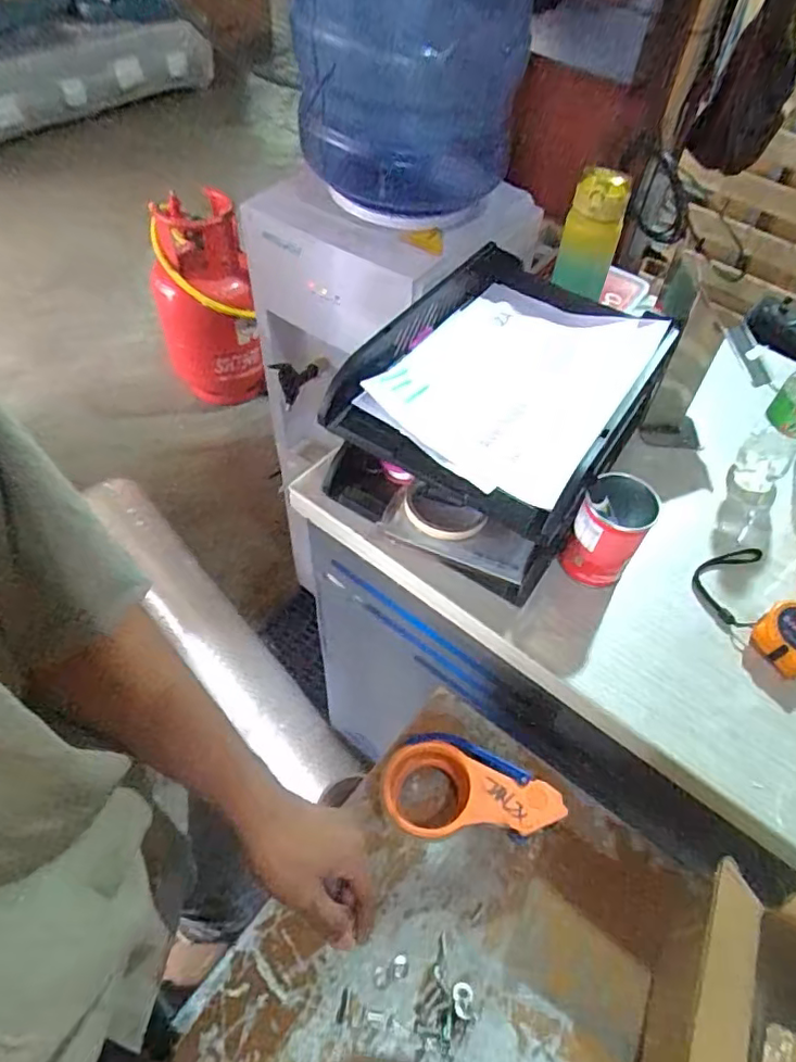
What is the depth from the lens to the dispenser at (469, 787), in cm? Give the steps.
Edges: (379, 796), (563, 797)
Actual size across the view ≈ 16.8 cm
Size in pixels = √((563 − 379)² + (797 − 796)²) = 184 px
Focal length ≈ 630 px
Distance = focal length × actual size ÷ size in pixels = 630 × 16.8 ÷ 184 = 57.5 cm
